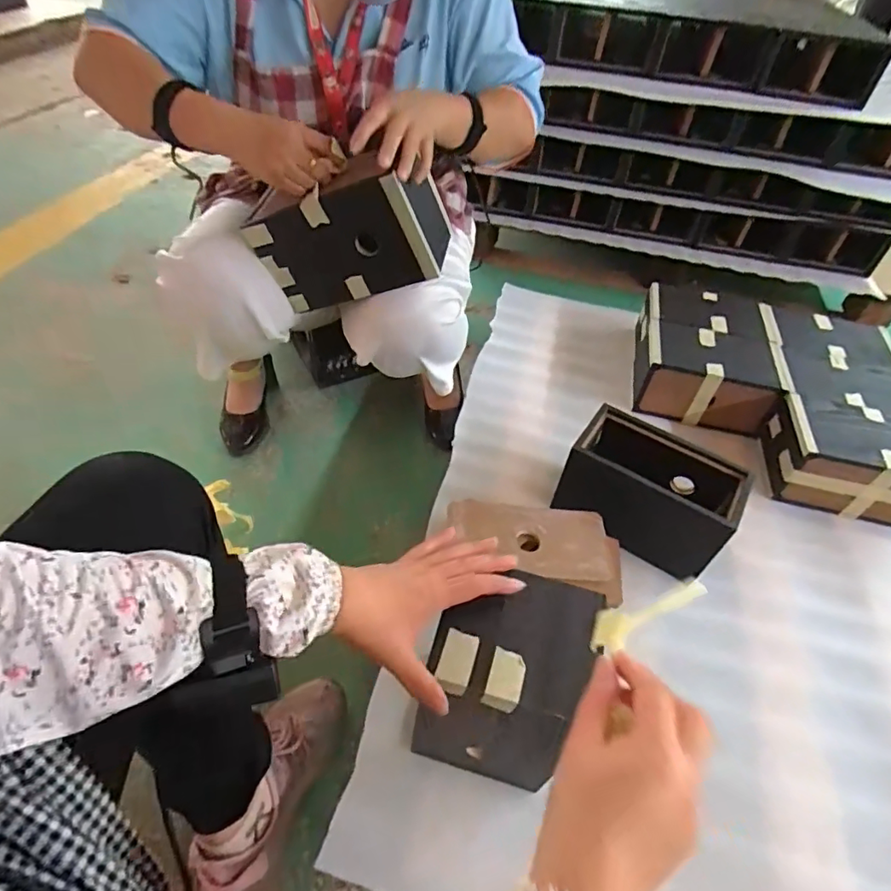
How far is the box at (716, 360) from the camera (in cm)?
100.9
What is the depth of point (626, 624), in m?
0.36
